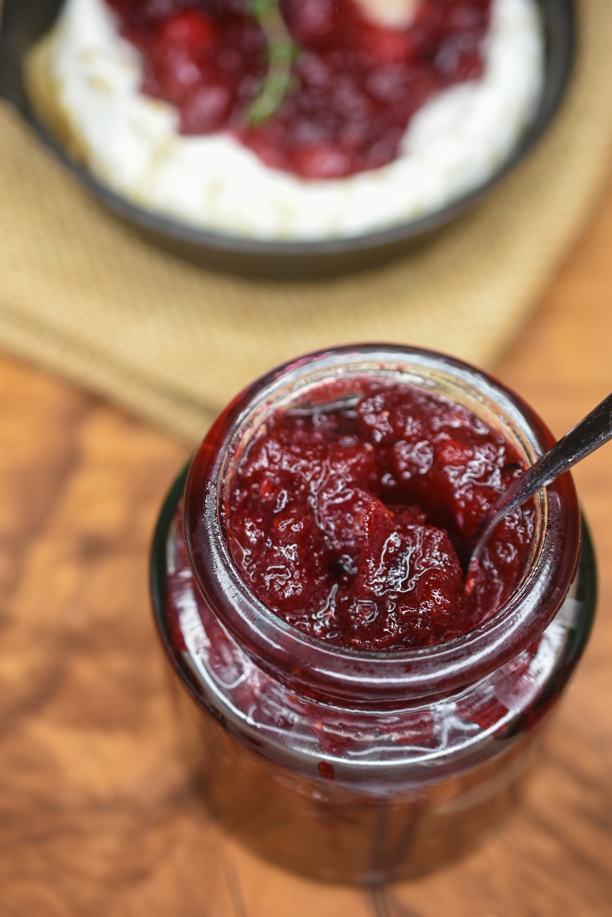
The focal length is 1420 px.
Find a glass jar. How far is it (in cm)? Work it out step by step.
Position in the image: (346, 708)
Opposite edges: (357, 880), (372, 345)
Size in pixels = sqrt((372 - 357)^2 + (880 - 345)^2) = 535 px
True size: about 9.9 cm
Distance = focal length * true size / size in pixels = 1420 * 9.9 / 535 = 26.3 cm
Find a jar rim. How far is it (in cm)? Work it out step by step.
Position in the image: (354, 663)
Opposite edges: (186, 492), (563, 594)
Size in pixels = sqrt((563 - 186)^2 + (594 - 492)^2) = 391 px
True size: about 6.7 cm
Distance = focal length * true size / size in pixels = 1420 * 6.7 / 391 = 24.3 cm
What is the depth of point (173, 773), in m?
0.343
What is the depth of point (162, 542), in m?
0.285
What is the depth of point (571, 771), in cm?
34.2
